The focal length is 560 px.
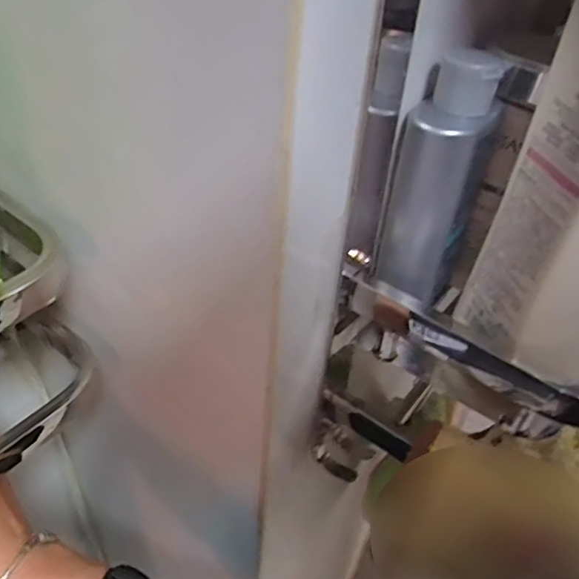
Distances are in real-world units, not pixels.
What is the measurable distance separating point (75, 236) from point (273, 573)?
799mm

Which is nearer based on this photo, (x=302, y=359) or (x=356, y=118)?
(x=356, y=118)

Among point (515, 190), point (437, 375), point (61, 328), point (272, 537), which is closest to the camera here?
point (515, 190)

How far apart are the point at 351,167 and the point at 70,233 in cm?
18.3

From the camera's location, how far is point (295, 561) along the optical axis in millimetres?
925

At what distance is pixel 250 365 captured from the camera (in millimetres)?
285

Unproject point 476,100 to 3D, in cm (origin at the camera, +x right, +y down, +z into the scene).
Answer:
(8.4, -8.5, 25.0)

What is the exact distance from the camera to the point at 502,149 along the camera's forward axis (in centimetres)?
28.9

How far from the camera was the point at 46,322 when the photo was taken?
38.6 cm

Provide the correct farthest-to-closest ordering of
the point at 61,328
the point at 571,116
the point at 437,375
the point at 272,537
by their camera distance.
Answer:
the point at 272,537, the point at 61,328, the point at 437,375, the point at 571,116

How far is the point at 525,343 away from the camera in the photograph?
0.866 feet

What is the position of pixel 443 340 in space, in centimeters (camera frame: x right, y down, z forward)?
(7.7, 2.6, 28.0)

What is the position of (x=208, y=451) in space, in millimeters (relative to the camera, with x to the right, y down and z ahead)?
(-54, 108, 370)

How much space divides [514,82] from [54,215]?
0.263m

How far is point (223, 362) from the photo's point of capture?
304 millimetres

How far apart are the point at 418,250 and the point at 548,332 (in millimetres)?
75

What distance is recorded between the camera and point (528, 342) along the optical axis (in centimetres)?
26.4

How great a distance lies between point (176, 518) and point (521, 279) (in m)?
0.363

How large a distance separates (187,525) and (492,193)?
357 millimetres

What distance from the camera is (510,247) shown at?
0.853 feet

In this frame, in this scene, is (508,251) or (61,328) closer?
(508,251)

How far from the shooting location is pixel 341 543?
89.1cm

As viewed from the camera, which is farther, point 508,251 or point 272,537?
point 272,537
